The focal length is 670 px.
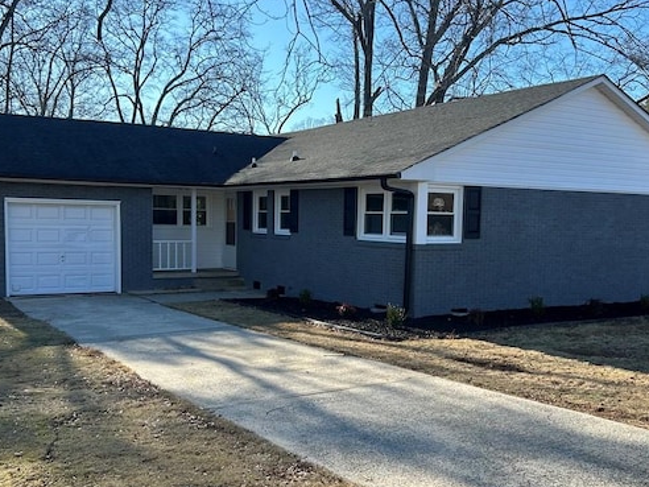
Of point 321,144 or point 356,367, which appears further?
point 321,144

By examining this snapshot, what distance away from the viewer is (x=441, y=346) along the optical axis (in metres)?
10.0

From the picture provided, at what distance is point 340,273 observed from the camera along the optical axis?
46.4ft

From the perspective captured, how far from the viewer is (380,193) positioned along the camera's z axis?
13161 mm

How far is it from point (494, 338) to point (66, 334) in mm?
6780

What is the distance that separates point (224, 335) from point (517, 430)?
5931 millimetres

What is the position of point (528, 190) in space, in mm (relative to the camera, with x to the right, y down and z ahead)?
(4186, -1082, 13675)

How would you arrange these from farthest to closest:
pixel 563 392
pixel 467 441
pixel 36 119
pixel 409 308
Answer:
pixel 36 119
pixel 409 308
pixel 563 392
pixel 467 441

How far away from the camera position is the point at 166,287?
1704 cm

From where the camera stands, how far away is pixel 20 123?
17.2 meters

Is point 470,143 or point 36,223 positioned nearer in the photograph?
point 470,143

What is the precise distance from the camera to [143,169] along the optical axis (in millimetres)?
16771

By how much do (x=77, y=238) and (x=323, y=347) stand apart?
8514 millimetres

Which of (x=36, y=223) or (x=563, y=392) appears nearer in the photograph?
(x=563, y=392)

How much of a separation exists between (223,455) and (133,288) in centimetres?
1209

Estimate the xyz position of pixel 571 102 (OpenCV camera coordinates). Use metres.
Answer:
(5.12, -2.92, 13.81)

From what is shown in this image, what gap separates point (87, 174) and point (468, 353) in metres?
10.1

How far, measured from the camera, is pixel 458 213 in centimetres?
1280

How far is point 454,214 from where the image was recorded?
504 inches

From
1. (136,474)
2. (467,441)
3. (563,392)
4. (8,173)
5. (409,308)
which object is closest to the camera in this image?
(136,474)

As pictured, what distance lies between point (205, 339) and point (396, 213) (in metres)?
4.58

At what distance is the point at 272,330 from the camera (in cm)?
1121

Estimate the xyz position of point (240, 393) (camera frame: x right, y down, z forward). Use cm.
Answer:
(-87, 157, 694)
